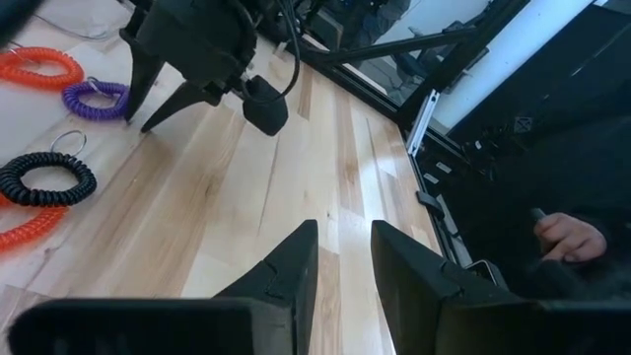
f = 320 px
Query: how far sideways is the black coil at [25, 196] from the tool tip
Reply in plain English.
Result: Close to 17.5 centimetres left.
Query: Distance of the orange keychain at [40, 54] from the gripper fingertips? Reply in plain English.
Result: That's about 31.2 centimetres.
Query: How long is a straight line from the fingertips to the purple keychain at [91, 87]? Reply in plain English.
Result: I estimate 28.3 centimetres.
Query: How far forward of the tool tip is the black coil, along the tool axis? Reply in plain English.
Result: Roughly 6.7 centimetres.
